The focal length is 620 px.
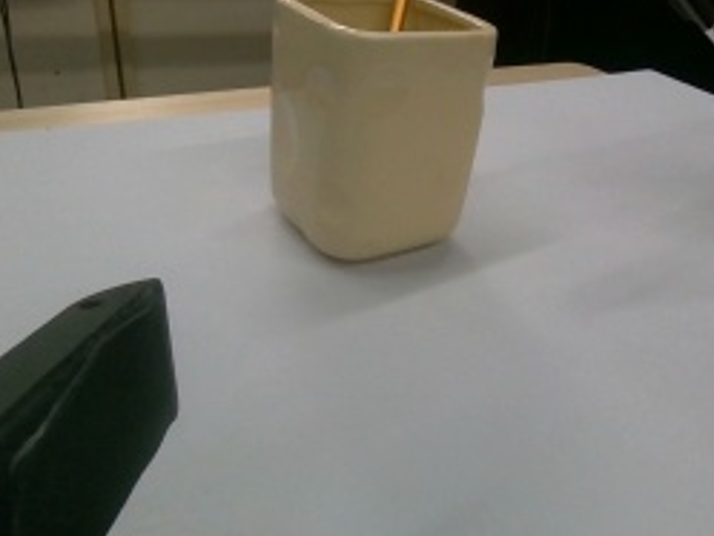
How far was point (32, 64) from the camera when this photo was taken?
1.324m

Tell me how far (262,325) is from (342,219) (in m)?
0.060

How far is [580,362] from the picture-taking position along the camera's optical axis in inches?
9.94

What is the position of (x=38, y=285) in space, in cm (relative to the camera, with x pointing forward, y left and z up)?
(26.7, 13.2, -0.7)

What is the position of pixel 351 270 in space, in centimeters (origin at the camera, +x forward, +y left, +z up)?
(29.3, 0.2, -0.1)

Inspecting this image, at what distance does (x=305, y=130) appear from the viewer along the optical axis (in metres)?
0.275

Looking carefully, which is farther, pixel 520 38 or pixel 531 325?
pixel 520 38

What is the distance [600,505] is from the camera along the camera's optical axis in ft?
0.645

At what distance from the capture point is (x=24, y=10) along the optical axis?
1263 millimetres

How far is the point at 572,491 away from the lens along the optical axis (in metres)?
0.200

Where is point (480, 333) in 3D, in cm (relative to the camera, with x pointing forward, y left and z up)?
(26.4, -5.3, -2.8)

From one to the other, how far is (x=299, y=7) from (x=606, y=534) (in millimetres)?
228

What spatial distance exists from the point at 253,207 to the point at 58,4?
121.5cm

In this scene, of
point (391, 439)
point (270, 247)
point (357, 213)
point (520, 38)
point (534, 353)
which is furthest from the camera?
point (520, 38)

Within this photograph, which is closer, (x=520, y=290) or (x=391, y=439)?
(x=391, y=439)

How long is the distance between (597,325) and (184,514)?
0.189 meters

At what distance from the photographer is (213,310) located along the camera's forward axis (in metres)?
0.262

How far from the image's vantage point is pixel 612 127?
49.7 centimetres

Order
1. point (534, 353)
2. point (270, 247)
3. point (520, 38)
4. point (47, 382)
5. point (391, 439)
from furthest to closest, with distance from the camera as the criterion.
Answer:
point (520, 38)
point (270, 247)
point (534, 353)
point (391, 439)
point (47, 382)

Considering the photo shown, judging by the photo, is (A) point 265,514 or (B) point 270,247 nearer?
(A) point 265,514

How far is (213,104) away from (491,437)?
39.0 cm

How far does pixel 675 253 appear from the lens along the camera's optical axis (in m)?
0.335

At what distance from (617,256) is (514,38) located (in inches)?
51.38
